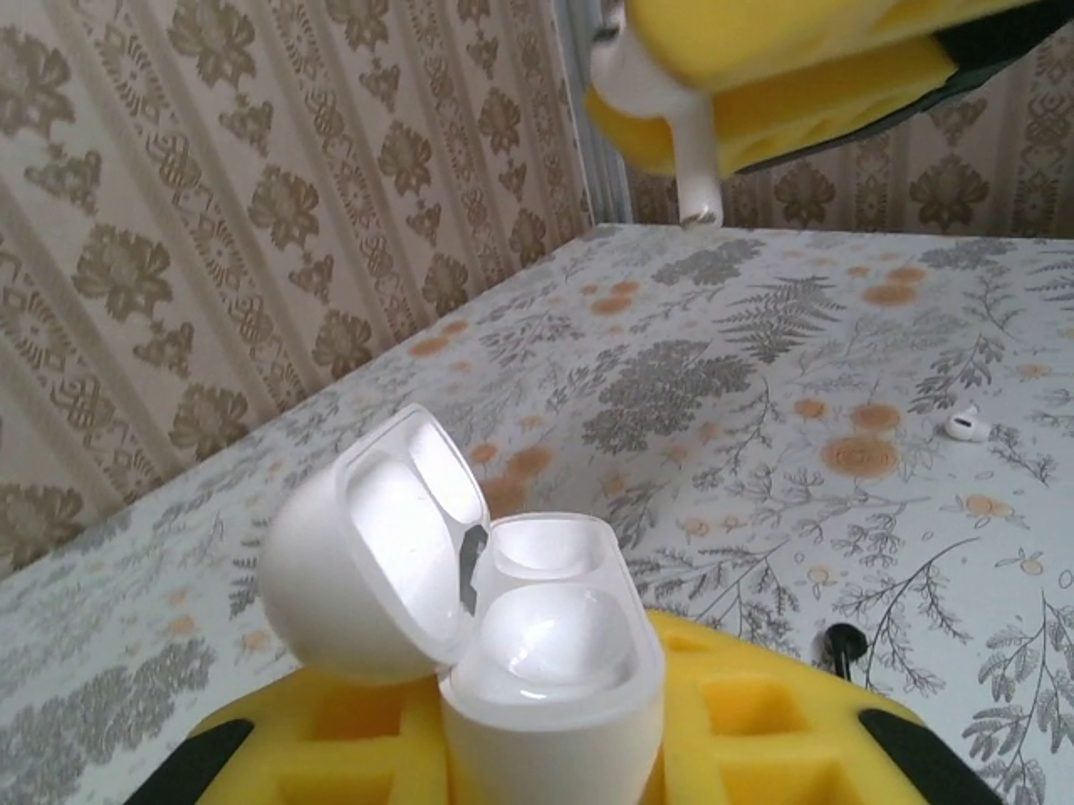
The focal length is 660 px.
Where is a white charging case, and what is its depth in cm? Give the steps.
Pixel: (390, 579)
Edge pixels: (320, 471), (650, 771)
Apparent span = sqrt((650 - 320)**2 + (771 - 471)**2) = 446 px
True span ~ 3.8 cm
Depth = focal length * true span / apparent span = 660 * 3.8 / 446 = 5.6 cm
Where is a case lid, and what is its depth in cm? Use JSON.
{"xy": [371, 552], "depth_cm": 5.4}
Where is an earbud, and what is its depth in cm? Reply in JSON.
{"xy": [964, 426], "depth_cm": 36.3}
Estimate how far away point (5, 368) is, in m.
0.442
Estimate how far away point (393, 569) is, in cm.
5.7
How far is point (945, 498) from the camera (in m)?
0.333
